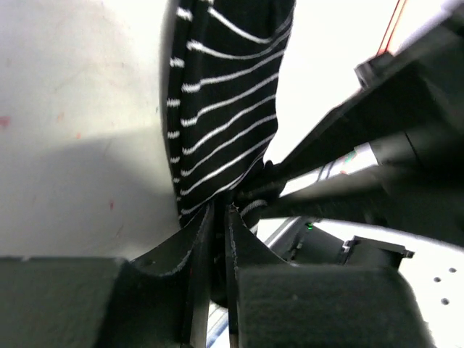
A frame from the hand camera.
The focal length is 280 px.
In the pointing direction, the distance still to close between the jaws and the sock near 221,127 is 1.5 centimetres.
